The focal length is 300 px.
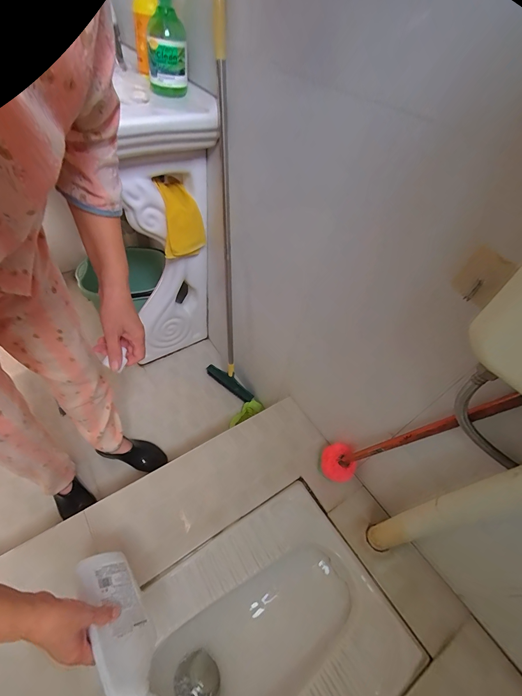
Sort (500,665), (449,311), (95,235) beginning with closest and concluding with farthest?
(95,235) → (449,311) → (500,665)

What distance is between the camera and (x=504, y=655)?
581 mm

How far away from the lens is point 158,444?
0.980 meters

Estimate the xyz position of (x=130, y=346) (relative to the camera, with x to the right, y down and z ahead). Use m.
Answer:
(-0.219, 0.000, 0.480)

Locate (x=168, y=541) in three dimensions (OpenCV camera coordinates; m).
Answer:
(-0.209, 0.437, 0.621)

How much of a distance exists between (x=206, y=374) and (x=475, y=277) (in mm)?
952

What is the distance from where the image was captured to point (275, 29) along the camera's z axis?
1.646ft

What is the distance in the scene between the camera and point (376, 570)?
642mm

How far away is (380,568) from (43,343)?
2.796 ft

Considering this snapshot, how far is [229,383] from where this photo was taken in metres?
1.111

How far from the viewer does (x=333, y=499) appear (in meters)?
0.721

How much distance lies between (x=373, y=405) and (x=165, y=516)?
55.6cm

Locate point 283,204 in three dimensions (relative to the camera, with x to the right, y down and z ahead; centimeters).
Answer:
(4.0, -27.9, 62.2)

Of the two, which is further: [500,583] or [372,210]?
[500,583]

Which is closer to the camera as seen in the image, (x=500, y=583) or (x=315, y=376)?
(x=500, y=583)

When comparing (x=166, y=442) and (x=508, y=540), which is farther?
(x=166, y=442)

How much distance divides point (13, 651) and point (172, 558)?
301mm

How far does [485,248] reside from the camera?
1.175ft

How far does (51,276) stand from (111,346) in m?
0.226

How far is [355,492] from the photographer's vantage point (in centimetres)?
73.7

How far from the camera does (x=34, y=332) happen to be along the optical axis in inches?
21.20

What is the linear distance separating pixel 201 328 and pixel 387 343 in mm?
827

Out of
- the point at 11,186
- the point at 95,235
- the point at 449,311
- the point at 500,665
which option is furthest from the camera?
the point at 500,665
